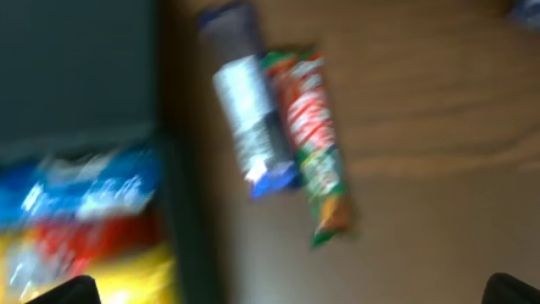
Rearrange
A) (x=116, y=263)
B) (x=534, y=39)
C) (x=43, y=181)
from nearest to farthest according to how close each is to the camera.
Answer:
1. (x=116, y=263)
2. (x=43, y=181)
3. (x=534, y=39)

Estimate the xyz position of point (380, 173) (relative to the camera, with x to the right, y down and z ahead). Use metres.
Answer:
(0.085, 0.017, 0.299)

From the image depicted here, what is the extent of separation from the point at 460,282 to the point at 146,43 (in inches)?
11.23

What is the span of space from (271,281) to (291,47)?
7.08 inches

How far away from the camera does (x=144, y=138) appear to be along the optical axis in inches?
8.90

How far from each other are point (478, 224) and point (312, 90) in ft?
0.543

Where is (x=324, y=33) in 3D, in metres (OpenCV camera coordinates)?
(0.041, -0.088, 0.296)

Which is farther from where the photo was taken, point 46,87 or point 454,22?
point 454,22

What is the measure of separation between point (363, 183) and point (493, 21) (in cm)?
15.6

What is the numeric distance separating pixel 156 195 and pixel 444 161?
21.1 centimetres

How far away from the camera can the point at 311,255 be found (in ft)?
0.996

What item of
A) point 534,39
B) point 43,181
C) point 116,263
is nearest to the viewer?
point 116,263

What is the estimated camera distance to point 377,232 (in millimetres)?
301

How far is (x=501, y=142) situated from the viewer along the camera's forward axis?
294 millimetres

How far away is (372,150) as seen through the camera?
29.8cm

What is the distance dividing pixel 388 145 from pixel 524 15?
13.3 centimetres

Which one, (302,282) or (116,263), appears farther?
(302,282)

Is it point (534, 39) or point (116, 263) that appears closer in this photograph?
point (116, 263)

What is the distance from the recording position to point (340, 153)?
0.982 feet

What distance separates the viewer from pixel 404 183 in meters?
0.298

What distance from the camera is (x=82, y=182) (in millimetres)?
254

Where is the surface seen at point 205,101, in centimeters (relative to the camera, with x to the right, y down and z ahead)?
(-4.8, -3.8, 30.2)

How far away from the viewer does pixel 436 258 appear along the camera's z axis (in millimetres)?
300
